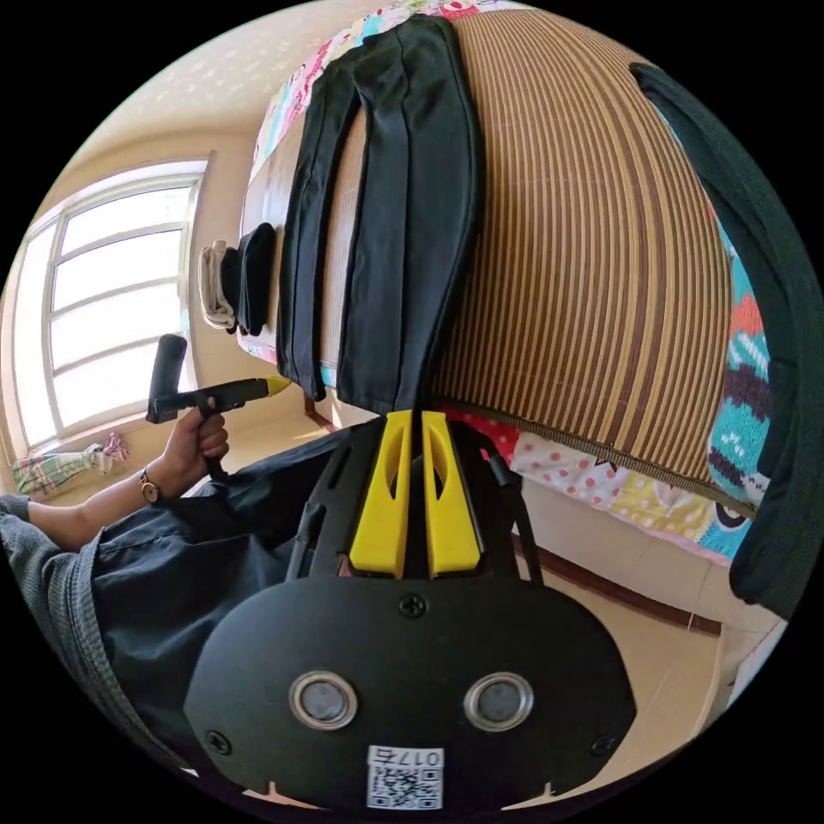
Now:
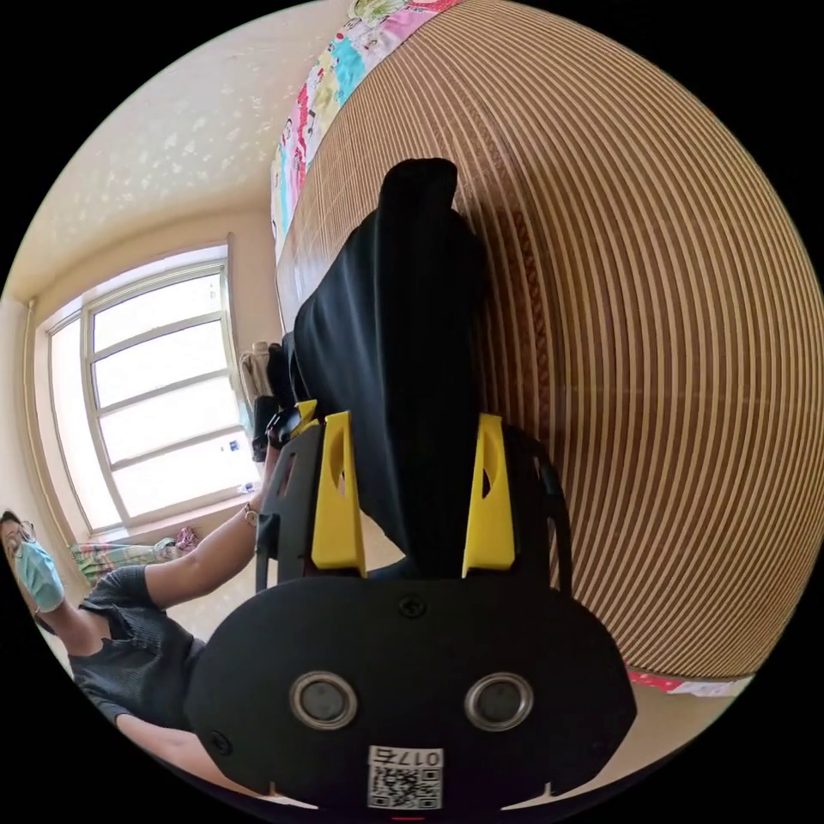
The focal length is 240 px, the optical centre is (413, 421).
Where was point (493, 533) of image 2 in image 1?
moved
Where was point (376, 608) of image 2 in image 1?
on the gripper
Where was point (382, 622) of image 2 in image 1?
on the gripper
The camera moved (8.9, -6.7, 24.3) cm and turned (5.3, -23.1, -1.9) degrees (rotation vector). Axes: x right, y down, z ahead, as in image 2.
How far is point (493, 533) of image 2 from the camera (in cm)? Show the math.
Match in image 1: it moved, so can't triangulate
Depth ≈ 6.7 cm
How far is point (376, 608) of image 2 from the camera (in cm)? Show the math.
Match in image 1: it moves with the camera, so can't triangulate
Depth ≈ 4.3 cm
